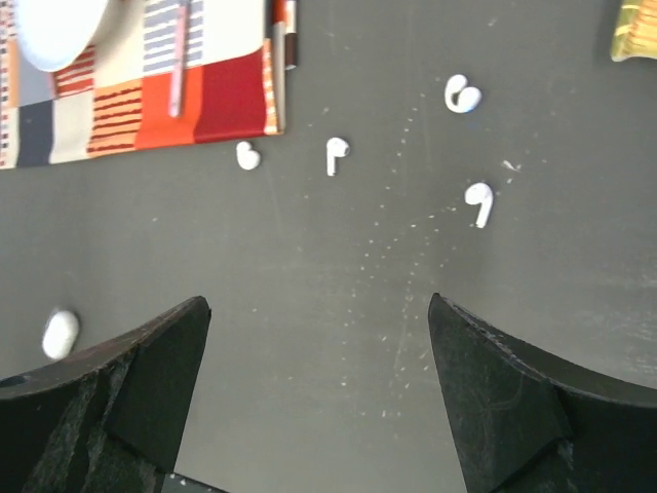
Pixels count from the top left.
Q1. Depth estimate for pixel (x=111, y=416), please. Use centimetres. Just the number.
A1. 7.9

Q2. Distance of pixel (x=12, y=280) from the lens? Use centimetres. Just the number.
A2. 60.5

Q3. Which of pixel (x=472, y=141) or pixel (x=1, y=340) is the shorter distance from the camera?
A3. pixel (x=472, y=141)

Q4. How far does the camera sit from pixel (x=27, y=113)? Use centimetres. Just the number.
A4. 57.5

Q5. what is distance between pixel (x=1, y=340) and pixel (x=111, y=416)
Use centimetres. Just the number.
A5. 72.5

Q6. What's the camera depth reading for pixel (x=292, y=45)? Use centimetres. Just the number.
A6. 36.1

